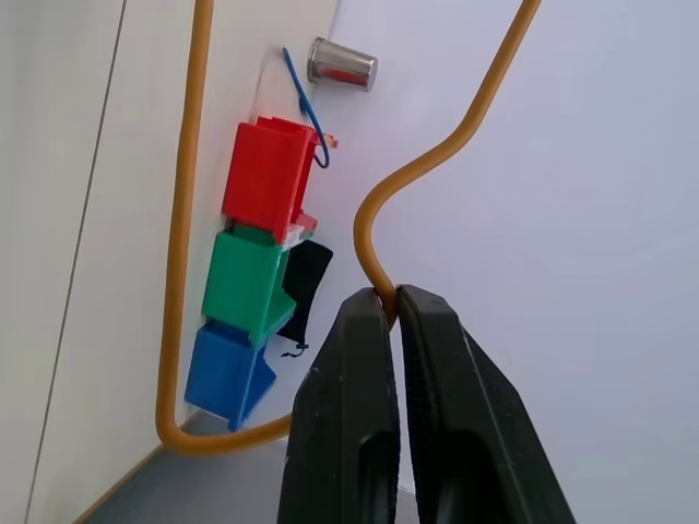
range to point (228, 252) = 49.2 cm
range to point (291, 288) = 66.9 cm
range to point (464, 345) = 7.2 cm
